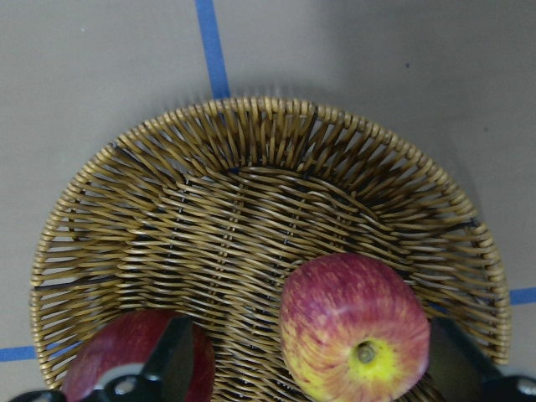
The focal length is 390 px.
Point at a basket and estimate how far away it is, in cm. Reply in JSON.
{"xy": [193, 215], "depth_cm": 25.0}
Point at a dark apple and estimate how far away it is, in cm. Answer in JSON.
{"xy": [126, 341], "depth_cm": 21.6}
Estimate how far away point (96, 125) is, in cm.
24.6
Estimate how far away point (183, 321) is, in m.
0.140
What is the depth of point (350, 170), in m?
0.225
